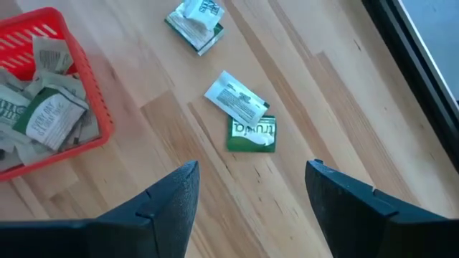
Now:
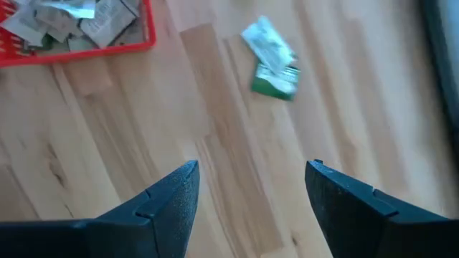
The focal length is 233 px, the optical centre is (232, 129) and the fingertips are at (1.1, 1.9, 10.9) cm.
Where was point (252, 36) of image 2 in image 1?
[218, 94]
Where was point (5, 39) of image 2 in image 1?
out of view
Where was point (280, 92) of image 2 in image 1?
[260, 145]
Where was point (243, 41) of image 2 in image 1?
[209, 101]
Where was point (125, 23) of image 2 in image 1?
[75, 118]
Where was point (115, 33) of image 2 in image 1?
[66, 130]
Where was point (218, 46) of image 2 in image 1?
[183, 113]
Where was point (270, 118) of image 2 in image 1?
[256, 175]
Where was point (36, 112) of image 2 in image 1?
out of view
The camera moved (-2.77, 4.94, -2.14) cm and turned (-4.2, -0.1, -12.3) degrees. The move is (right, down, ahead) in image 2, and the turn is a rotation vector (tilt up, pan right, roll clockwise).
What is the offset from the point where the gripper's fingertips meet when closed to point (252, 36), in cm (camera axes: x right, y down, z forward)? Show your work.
Same point in image 1: (218, 94)
Lens distortion: small
With the camera's turn undone = (218, 94) rotated by (4.2, 0.1, 12.3) degrees = (228, 74)
Disparity in y = 74 - 36 = 38 px
Pixels from centre = 74 - 129 = -55 px
Depth = (focal length · move down - pixels from centre · move ahead) / disparity = (233 · 4.94 - (-55) · (-2.14)) / 38 = (1151.02 - 117.7) / 38 = 1033.32 / 38 = 27.2 cm
Right of the camera ≈ 2.4 cm
Down from the camera ≈ -11.0 cm
Offset = (right, down, depth) - fingertips = (2.4, -11.0, 27.2) - (1.1, 1.9, 10.9) = (1.3, -12.9, 16.3) cm
Would closing now pinch that exact spot? no
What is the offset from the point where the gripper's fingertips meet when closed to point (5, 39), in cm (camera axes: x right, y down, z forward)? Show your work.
Same point in image 1: out of view, so can't triangulate
Depth ≈ 21.6 cm
Right of the camera ≈ -21.3 cm
Down from the camera ≈ -8.5 cm
Offset = (right, down, depth) - fingertips = (-21.3, -8.5, 21.6) - (1.1, 1.9, 10.9) = (-22.4, -10.4, 10.7) cm
Would closing now pinch that exact spot? no
